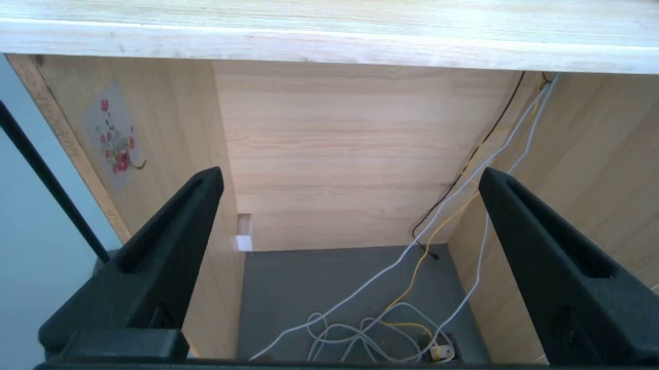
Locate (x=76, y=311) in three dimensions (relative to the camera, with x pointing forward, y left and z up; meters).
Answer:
(0.071, 0.052, -0.024)

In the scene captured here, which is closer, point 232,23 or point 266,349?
point 232,23

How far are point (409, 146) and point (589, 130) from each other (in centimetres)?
36.4

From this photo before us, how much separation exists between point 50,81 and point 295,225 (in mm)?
851

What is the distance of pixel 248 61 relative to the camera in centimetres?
64.5

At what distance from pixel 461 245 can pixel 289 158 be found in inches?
25.30

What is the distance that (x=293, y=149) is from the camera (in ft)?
2.69

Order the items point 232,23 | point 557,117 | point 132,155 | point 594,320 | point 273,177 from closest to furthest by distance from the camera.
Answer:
1. point 594,320
2. point 232,23
3. point 132,155
4. point 557,117
5. point 273,177

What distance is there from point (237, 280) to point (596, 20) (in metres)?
0.93

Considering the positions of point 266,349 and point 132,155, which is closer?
point 132,155

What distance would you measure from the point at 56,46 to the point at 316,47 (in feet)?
0.50

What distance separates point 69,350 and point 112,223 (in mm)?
290

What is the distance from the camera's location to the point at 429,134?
2.725 ft

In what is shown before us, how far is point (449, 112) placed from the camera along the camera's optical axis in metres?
0.79

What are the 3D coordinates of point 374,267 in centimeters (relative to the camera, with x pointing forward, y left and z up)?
(112.2, -15.4, -23.1)

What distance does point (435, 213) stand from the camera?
106.7 cm

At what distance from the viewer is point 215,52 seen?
0.20 meters

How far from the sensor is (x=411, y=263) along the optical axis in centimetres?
114.1

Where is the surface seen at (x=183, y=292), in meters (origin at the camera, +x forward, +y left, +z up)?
(0.095, 0.040, -0.026)

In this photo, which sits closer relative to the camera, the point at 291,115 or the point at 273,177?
the point at 291,115

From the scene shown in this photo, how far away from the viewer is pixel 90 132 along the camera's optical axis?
0.855 ft

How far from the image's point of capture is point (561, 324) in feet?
0.29

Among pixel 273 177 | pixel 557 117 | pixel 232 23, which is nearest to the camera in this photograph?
pixel 232 23
